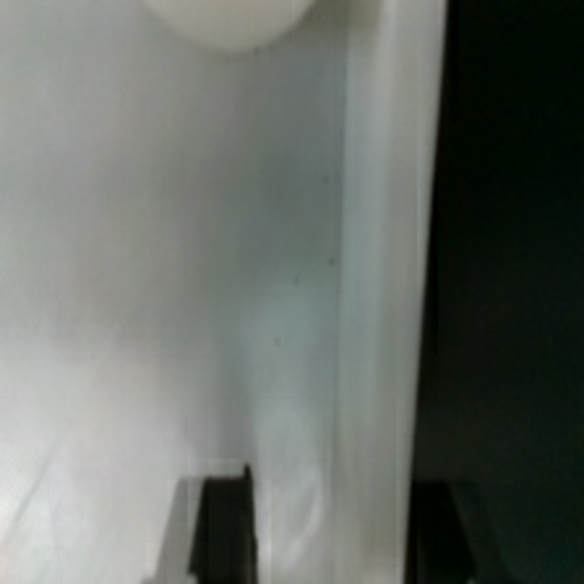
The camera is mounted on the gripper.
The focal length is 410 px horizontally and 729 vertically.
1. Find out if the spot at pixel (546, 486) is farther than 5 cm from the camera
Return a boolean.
True
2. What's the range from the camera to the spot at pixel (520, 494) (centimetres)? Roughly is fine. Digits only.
11
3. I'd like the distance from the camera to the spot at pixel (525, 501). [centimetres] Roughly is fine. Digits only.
11
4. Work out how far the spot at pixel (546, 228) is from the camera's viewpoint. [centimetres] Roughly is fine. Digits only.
9
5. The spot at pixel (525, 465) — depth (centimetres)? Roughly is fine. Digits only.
10
